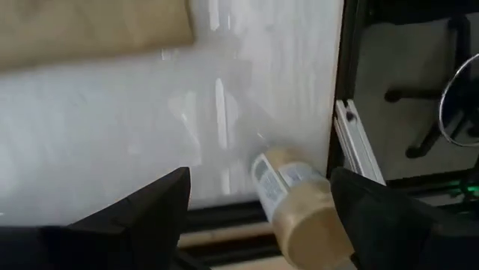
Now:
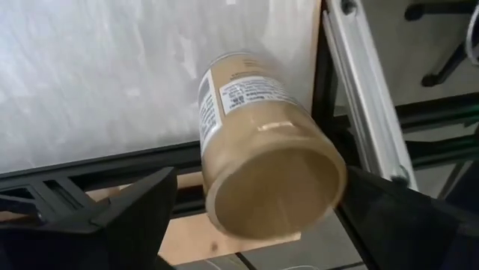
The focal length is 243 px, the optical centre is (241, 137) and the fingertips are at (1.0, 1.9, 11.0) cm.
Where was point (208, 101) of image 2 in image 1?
[270, 177]
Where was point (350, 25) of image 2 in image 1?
[353, 128]
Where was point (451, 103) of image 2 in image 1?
[434, 177]
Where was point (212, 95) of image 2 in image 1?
[272, 173]
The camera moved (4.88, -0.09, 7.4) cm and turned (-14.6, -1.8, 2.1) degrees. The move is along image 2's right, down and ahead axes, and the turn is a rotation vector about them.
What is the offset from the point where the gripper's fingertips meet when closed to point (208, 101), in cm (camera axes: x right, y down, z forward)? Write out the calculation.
Same point in image 1: (270, 177)
Lens distortion: small
With the camera's turn undone = (270, 177) rotated by (14.6, 1.8, -2.1) degrees = (278, 113)
Disparity in x = 278 - 208 = 70 px
Pixels from centre = 278 - 241 = 37 px
Depth = (focal length * move right - pixels from centre * move ahead) / disparity = (243 * 4.88 - 37 * 7.4) / 70 = (1185.84 - 273.8) / 70 = 912.04 / 70 = 13.0 cm
Right of the camera = (x - centre x) * depth / focal length = (208 - 241) * 13.0 / 243 = -1.8 cm
Down from the camera = (y - centre y) * depth / focal length = (101 - 137) * 13.0 / 243 = -1.9 cm
Offset = (right, down, depth) - fingertips = (-1.8, -1.9, 13.0) - (1.0, 1.9, 11.0) = (-2.8, -3.8, 2.0) cm
Between the fingers? no
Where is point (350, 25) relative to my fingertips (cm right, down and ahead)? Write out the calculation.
Same point in image 1: (353, 128)
Lens distortion: small
With the camera's turn undone = (353, 128) rotated by (14.6, 1.8, -2.1) degrees = (366, 59)
Disparity in y = 59 - 25 = 34 px
Pixels from centre = 59 - 137 = -78 px
Depth = (focal length * move down - pixels from centre * move ahead) / disparity = (243 * (-0.09) - (-78) * 7.4) / 34 = (-21.87 - (-577.2)) / 34 = 555.33 / 34 = 16.3 cm
Right of the camera = (x - centre x) * depth / focal length = (350 - 241) * 16.3 / 243 = 7.3 cm
Down from the camera = (y - centre y) * depth / focal length = (25 - 137) * 16.3 / 243 = -7.5 cm
Offset = (right, down, depth) - fingertips = (7.3, -7.5, 16.3) - (1.0, 1.9, 11.0) = (6.3, -9.4, 5.3) cm
Between the fingers? no
